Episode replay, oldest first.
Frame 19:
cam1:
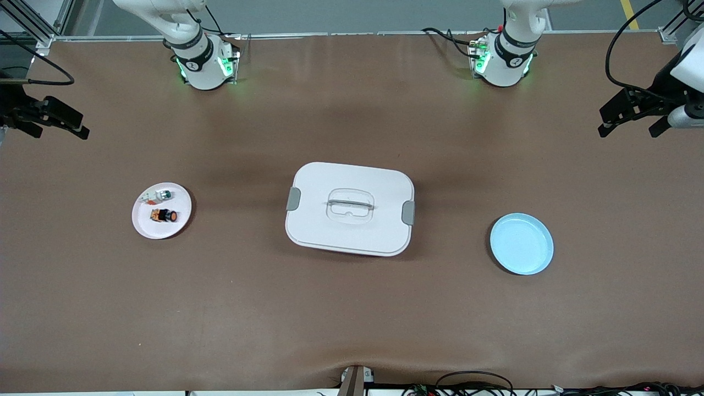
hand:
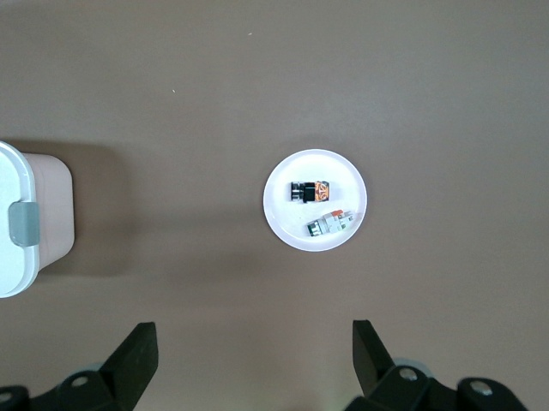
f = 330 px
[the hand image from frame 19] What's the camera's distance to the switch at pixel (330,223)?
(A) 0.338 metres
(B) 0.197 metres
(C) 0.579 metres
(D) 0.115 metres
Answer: (C)
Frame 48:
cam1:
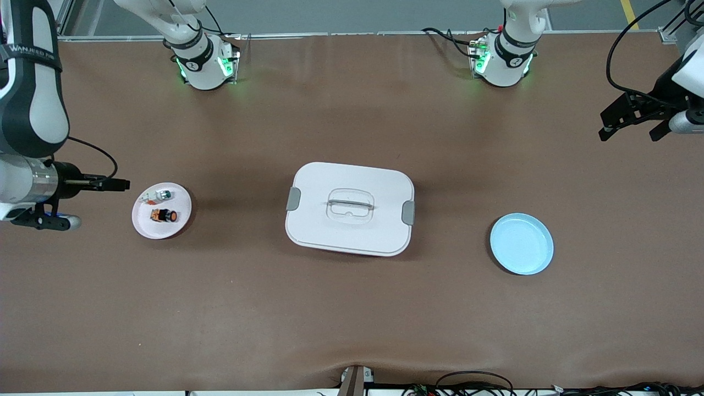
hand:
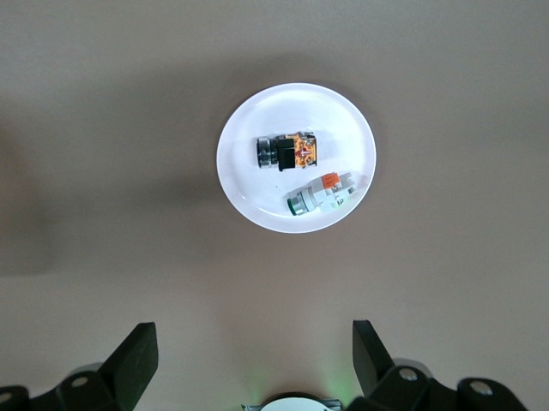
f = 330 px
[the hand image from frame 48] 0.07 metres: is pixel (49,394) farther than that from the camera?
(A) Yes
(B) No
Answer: (A)
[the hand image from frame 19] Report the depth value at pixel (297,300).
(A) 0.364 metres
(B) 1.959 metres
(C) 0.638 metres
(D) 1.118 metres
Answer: (C)
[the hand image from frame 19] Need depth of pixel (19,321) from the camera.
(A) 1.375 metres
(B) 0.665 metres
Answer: (B)
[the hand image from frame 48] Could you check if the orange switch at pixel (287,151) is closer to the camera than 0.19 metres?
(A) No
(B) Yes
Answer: (A)
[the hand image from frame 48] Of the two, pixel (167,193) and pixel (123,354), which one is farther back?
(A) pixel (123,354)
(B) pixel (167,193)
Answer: (B)
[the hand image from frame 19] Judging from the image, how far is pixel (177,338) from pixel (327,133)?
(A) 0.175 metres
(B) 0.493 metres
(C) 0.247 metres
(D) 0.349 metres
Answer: (B)
